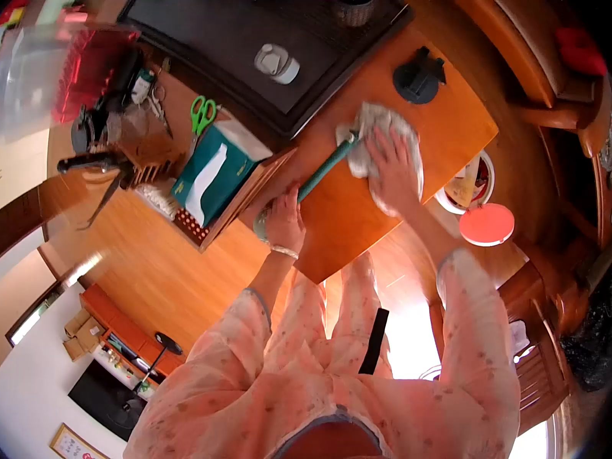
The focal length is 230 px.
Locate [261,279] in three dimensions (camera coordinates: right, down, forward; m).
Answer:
(-0.083, 0.092, 0.422)

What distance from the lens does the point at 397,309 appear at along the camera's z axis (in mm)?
1291

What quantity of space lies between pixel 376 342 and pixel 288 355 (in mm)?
217

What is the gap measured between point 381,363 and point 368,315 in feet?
0.478

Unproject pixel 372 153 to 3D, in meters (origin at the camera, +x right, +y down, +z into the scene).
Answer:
(0.132, -0.148, 0.428)

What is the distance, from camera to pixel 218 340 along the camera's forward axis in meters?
0.295

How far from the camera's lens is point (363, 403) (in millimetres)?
201

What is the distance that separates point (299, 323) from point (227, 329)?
32.0 cm

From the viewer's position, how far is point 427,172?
43.8 cm

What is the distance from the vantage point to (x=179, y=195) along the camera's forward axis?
33.0cm

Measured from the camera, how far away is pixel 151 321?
216.1 cm

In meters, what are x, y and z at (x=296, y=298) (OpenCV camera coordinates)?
(-0.029, 0.216, 0.716)

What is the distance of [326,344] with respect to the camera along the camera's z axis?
53.7 cm

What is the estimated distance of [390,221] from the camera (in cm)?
53.5

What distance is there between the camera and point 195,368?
8.75 inches
